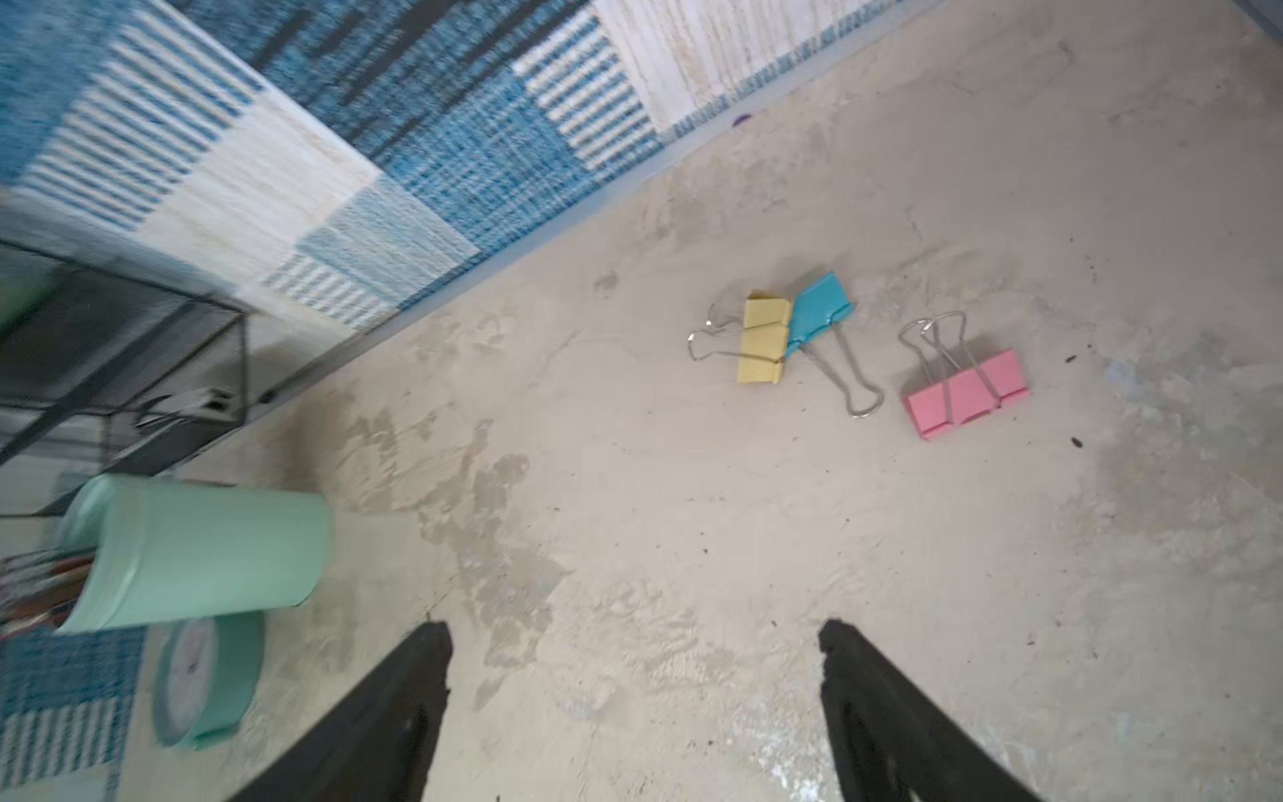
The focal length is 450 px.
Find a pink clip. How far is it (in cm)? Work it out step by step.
Location: (959, 399)
Edges: (933, 319), (977, 418)
Apparent size = sqrt((977 - 933)**2 + (418 - 319)**2) = 108 px
Real size ~ 5.7 cm
Depth = focal length * real size / apparent size = 450 * 5.7 / 108 = 23.8 cm
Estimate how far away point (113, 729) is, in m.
0.578
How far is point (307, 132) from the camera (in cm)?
34.5
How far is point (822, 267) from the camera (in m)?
0.294
